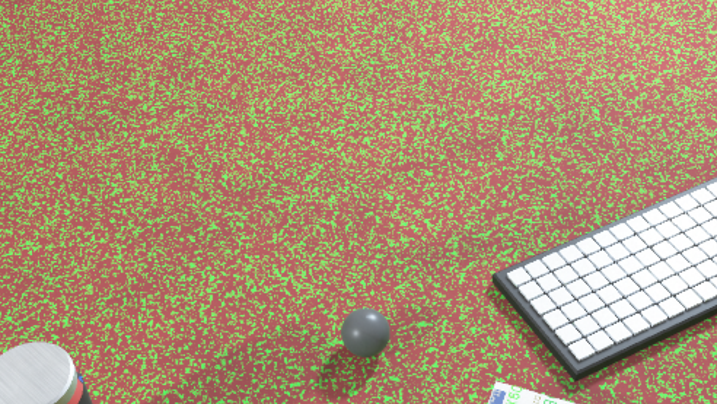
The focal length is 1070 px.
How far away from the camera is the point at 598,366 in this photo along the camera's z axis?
91.0cm

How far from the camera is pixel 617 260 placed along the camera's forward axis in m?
0.99

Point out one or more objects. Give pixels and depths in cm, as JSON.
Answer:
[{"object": "ball", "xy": [365, 333], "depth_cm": 90.9}]

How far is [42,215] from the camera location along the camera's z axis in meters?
1.08

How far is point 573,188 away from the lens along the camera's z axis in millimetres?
1078

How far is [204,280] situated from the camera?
1010 mm

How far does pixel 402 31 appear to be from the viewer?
1.28 meters
